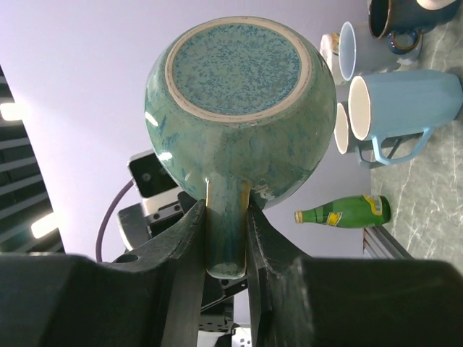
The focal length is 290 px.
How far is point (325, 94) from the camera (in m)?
0.137
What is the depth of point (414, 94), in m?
0.321
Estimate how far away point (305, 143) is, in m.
0.130
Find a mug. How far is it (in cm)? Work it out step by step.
Location: (401, 103)
Endpoints: (402, 72), (412, 158)
Apparent size = sqrt((412 - 402)**2 + (158 - 72)**2) = 87 px
True size ~ 10.6 cm
Depth = focal length * true size / apparent size = 290 * 10.6 / 87 = 35.3 cm
